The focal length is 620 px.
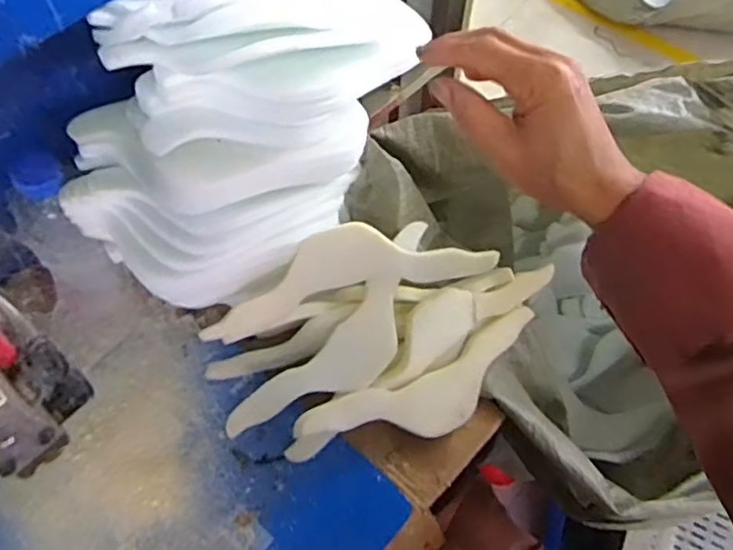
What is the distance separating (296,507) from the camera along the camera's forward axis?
0.559 metres

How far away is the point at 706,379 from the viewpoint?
1.247 feet

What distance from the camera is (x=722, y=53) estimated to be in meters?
1.812

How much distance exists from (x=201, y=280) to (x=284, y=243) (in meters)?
0.081

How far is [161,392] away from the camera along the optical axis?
61.5 centimetres

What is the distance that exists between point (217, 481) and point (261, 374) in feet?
0.355

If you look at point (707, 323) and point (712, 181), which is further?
point (712, 181)

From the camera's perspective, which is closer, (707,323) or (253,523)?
(707,323)

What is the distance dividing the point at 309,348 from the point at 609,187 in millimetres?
336

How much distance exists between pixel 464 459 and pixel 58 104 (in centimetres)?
51.9

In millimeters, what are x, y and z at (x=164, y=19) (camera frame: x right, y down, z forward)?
(-144, -181, 441)

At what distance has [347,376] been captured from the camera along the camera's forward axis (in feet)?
1.830

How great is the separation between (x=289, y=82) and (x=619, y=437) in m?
0.760

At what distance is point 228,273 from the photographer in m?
0.544

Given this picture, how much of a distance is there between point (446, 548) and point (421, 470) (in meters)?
0.123

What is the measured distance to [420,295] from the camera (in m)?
0.601

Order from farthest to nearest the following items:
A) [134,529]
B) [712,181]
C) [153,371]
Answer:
[712,181] → [153,371] → [134,529]

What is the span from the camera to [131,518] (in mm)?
551

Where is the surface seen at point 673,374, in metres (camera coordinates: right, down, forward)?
(0.198, 0.064, 0.404)

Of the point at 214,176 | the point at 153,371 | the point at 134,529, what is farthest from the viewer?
the point at 153,371

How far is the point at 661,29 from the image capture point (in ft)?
5.822

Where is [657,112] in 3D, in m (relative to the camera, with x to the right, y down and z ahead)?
(0.284, -0.159, 0.612)
